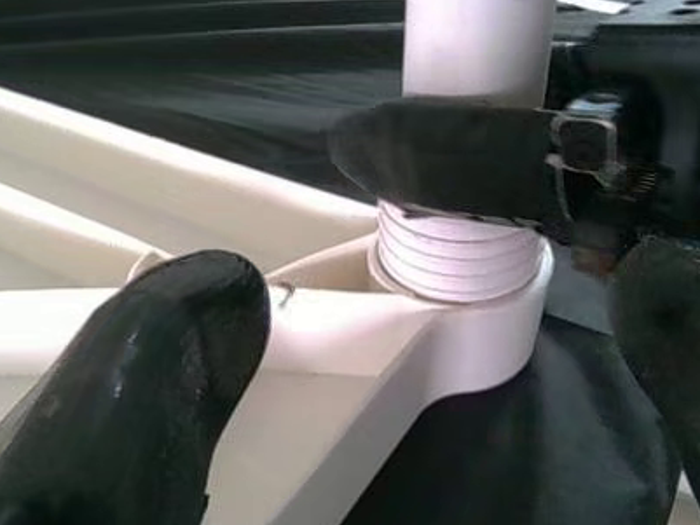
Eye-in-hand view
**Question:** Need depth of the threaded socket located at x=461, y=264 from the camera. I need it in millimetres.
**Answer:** 192 mm

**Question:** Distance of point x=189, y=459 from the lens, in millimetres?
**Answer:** 77 mm

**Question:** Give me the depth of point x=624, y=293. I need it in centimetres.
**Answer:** 9.6 cm

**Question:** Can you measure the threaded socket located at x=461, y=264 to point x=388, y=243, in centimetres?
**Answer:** 2.2 cm

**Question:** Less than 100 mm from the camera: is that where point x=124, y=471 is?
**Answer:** yes

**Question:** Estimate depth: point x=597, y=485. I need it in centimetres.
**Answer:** 20.8 cm

